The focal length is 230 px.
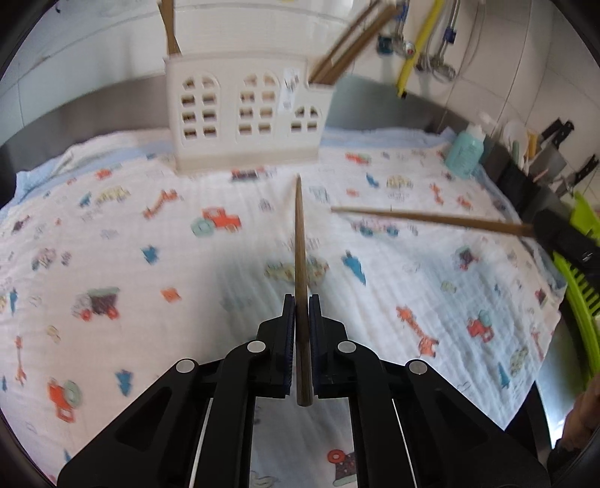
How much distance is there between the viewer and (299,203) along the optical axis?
215 millimetres

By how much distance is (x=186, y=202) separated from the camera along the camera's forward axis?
0.211m

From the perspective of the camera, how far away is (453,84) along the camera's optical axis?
1.352 feet

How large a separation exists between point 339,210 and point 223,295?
0.484ft

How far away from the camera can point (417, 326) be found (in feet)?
0.544

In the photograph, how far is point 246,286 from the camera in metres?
0.166

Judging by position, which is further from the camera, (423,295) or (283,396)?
(423,295)

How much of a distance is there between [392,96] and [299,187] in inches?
13.62

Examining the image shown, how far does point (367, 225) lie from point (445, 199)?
0.613 ft

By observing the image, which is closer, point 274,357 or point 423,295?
point 274,357

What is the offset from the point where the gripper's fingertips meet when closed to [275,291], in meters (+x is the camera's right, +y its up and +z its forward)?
(-0.020, -0.001, 0.038)

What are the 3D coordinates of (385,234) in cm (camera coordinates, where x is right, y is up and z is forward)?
(8.6, 0.8, 23.1)

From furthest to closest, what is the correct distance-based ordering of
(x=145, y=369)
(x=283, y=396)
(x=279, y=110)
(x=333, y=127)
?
(x=333, y=127)
(x=279, y=110)
(x=145, y=369)
(x=283, y=396)

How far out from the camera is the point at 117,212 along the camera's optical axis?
0.607 feet

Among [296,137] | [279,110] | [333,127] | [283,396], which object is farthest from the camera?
[333,127]

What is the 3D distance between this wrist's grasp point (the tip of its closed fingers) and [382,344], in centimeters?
7.4

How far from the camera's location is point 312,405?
11.7 centimetres

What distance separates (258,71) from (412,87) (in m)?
0.420

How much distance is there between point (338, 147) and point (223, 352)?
332mm

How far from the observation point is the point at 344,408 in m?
0.118

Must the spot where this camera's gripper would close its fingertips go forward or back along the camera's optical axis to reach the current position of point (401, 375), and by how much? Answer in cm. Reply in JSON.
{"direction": "back", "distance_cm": 6.3}

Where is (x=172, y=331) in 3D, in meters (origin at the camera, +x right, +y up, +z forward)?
(-0.089, -0.061, 0.131)

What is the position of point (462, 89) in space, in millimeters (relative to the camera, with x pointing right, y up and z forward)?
(422, 405, 399)

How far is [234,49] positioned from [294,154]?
6.50 inches

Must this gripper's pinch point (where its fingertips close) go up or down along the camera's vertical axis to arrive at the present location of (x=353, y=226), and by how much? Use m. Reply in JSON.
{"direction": "up", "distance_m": 0.052}

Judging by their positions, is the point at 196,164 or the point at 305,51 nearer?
the point at 196,164

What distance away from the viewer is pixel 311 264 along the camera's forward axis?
0.187m
